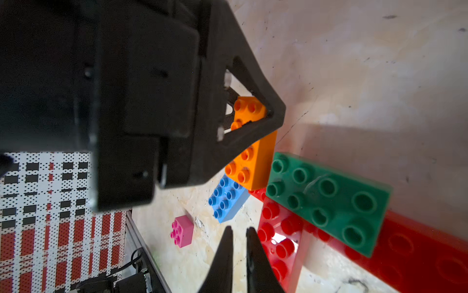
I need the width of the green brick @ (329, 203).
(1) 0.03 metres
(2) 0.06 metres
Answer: (1)
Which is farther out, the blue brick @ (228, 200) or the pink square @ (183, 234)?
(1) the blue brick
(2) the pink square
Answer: (2)
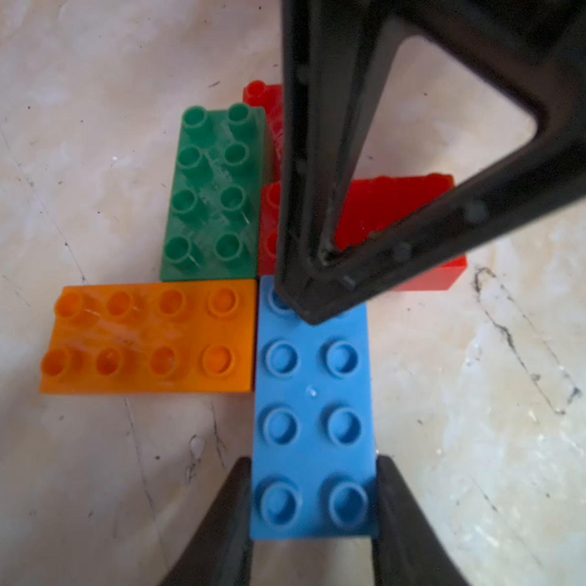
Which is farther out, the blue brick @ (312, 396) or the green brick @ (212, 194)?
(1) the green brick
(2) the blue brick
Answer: (1)
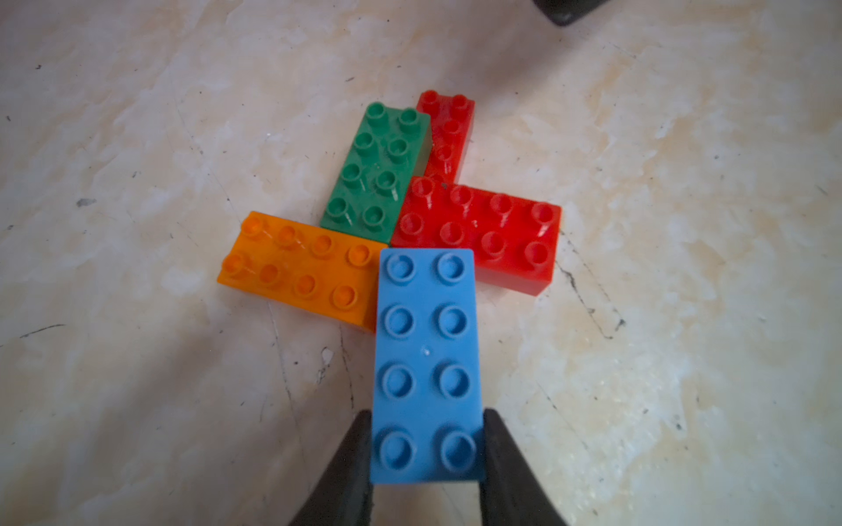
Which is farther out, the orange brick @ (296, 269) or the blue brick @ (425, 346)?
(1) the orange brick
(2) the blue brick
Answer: (1)
